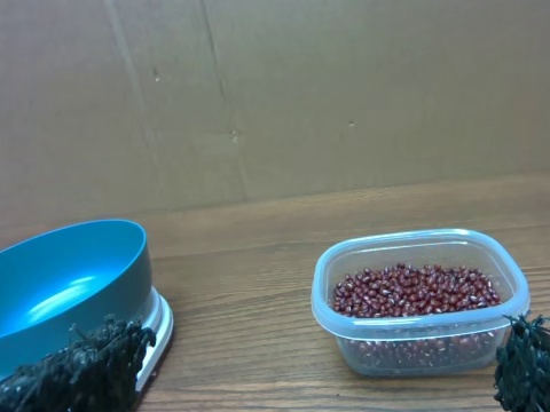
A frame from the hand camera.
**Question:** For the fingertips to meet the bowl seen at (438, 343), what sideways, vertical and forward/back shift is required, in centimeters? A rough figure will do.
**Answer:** Right by 8cm, down by 12cm and forward by 12cm

